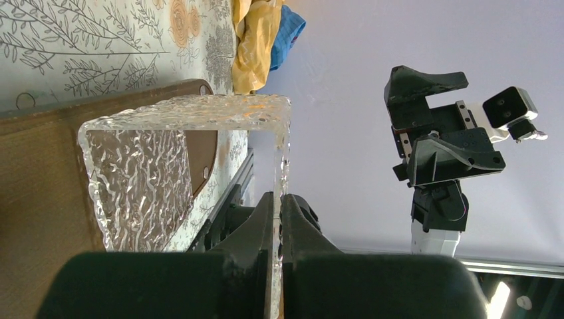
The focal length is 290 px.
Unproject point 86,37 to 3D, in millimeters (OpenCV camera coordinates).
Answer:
(-105, -67, 151)

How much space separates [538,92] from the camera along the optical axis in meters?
0.683

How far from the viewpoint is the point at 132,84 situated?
0.195 metres

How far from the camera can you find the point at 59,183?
106mm

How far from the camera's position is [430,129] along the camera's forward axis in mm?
371

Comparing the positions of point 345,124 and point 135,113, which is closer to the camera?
point 135,113

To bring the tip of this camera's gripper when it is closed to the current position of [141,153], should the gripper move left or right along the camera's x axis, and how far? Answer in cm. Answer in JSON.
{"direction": "left", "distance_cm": 7.4}

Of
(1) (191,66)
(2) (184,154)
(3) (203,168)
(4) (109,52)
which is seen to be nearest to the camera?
(4) (109,52)

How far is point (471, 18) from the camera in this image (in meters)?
0.649

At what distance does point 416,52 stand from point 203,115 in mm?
695

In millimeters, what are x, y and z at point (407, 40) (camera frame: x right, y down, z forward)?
(293, -288, 671)

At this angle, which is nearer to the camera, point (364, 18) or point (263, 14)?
point (263, 14)

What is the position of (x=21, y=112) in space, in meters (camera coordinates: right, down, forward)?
(-0.087, -0.017, 0.094)

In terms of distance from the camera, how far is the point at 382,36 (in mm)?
670

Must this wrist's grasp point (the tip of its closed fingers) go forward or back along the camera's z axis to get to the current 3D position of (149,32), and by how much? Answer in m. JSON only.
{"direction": "forward", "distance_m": 0.064}

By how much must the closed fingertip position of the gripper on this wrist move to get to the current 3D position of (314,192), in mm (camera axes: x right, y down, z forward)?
(89, 64, 645)

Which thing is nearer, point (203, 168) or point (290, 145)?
point (203, 168)

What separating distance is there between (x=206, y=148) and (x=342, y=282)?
26.1 cm

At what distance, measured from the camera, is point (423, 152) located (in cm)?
29.7

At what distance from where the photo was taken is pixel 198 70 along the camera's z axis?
0.322 metres

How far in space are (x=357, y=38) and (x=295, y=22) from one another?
20.1cm

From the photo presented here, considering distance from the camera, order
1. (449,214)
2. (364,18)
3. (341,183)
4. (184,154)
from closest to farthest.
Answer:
(184,154) < (449,214) < (364,18) < (341,183)

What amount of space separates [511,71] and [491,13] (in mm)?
145

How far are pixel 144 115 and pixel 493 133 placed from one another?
1.303ft

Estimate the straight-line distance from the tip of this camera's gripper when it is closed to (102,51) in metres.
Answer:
0.133

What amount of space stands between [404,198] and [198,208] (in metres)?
0.619

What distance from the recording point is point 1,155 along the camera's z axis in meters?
0.085
